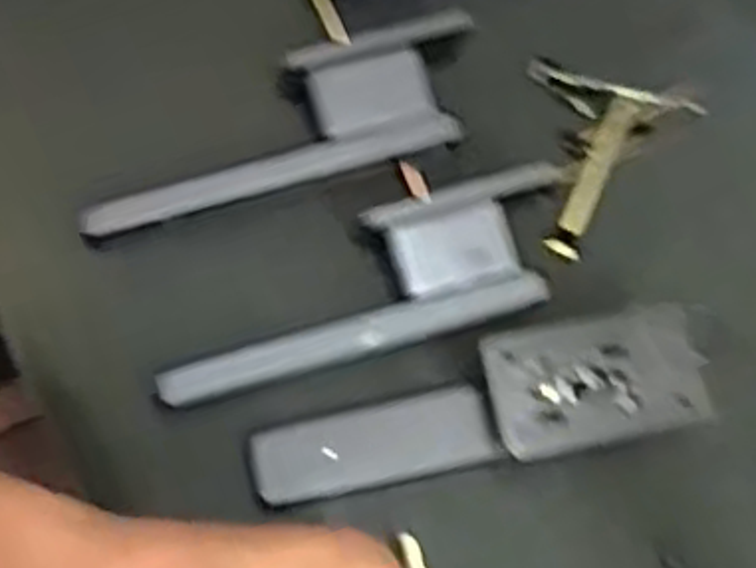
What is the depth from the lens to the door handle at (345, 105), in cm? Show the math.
Edge pixels: (77, 222), (456, 119)
Real size across the line of sight ≈ 17.5 cm
Size in pixels = √((456 − 77)² + (222 − 119)²) = 393 px
Focal length ≈ 1200 px
Distance = focal length × real size ÷ size in pixels = 1200 × 17.5 ÷ 393 = 53.4 cm
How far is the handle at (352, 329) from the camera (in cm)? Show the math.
Edge pixels: (160, 401), (540, 274)
Real size across the line of sight ≈ 17.1 cm
Size in pixels = √((540 − 160)² + (401 − 274)²) = 401 px
Distance = focal length × real size ÷ size in pixels = 1200 × 17.1 ÷ 401 = 51.2 cm
